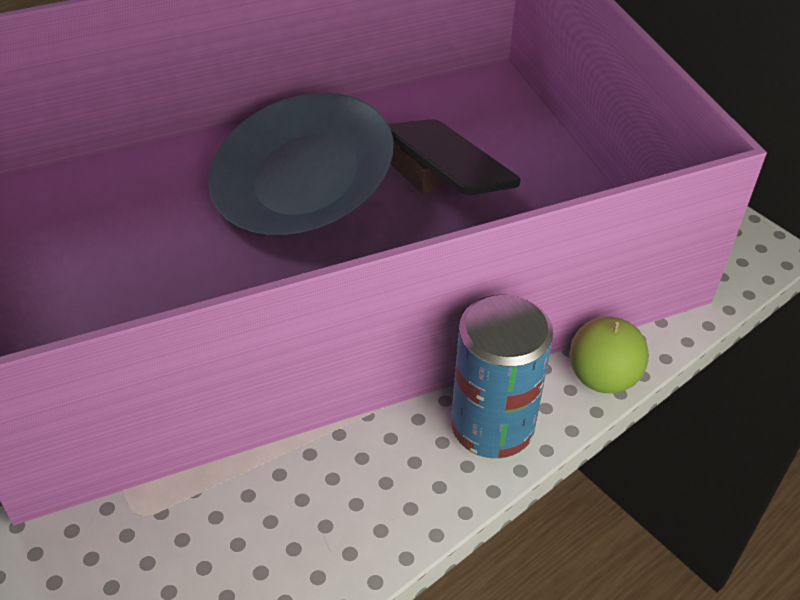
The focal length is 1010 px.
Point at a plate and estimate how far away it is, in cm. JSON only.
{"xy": [300, 163], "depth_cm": 97.7}
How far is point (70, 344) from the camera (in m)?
0.63
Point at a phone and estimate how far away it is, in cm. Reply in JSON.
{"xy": [453, 157], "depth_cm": 94.2}
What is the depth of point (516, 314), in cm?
71.3
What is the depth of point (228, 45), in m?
0.98
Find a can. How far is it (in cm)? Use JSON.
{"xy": [500, 375], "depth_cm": 69.6}
